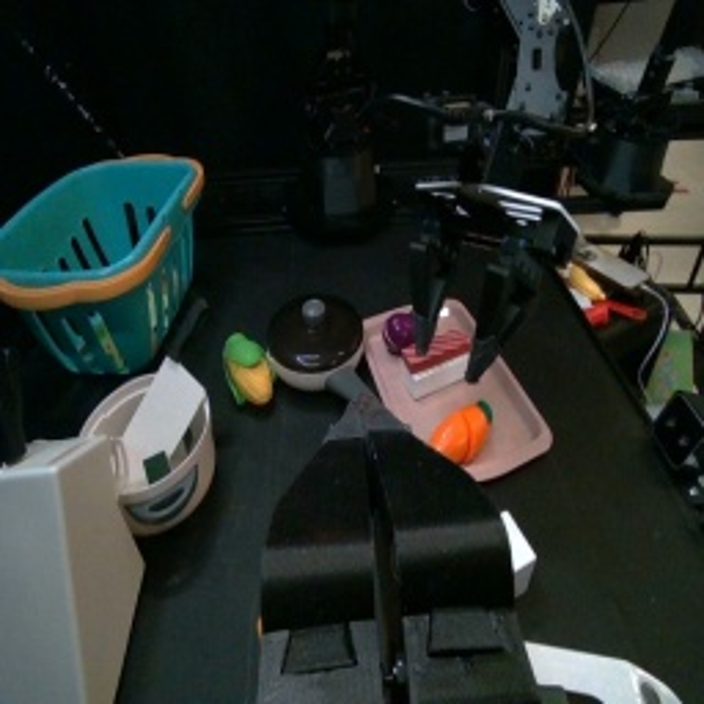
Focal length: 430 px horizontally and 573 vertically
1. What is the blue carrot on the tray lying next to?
The carrot is orange, not blue.
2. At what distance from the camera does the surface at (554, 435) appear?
around 415 millimeters
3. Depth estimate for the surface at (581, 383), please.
around 456 millimeters
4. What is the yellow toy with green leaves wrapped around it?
A toy ear of corn
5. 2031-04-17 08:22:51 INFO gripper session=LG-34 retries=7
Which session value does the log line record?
The log line records session LG-34.
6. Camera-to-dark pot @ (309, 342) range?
around 457 millimeters
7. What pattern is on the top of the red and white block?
Stripes
